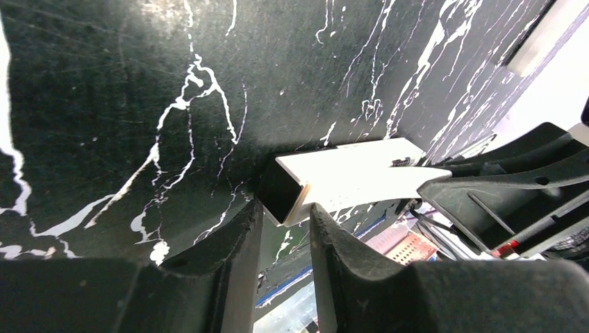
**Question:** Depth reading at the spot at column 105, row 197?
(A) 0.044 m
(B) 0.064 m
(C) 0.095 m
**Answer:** (C)

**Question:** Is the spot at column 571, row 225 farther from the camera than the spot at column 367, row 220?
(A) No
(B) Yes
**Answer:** (A)

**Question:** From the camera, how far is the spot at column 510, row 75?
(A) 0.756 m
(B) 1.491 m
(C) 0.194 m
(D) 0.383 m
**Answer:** (D)

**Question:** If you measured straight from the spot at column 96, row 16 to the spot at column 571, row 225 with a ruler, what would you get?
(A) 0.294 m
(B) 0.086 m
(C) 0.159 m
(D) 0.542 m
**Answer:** (A)

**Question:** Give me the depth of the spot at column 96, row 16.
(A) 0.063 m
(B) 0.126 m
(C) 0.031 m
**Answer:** (A)

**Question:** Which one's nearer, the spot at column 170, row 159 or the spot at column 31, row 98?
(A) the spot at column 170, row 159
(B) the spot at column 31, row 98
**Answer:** (B)

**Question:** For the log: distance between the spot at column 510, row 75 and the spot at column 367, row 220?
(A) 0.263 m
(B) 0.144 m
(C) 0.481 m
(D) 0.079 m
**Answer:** (A)

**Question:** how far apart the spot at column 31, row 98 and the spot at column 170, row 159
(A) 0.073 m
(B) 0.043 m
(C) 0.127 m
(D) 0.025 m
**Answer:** (B)

